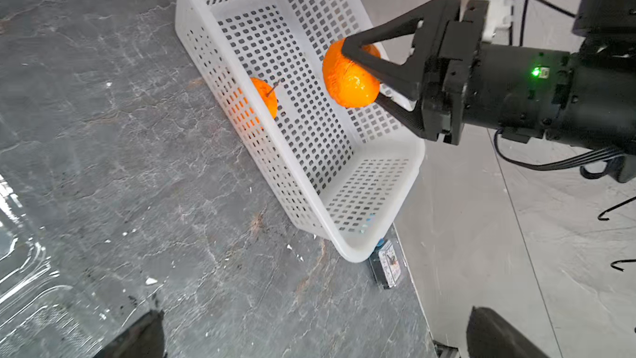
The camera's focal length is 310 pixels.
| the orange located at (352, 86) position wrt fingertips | Right: 1 inch, then up: 1 inch, then forward: 7 inches. |
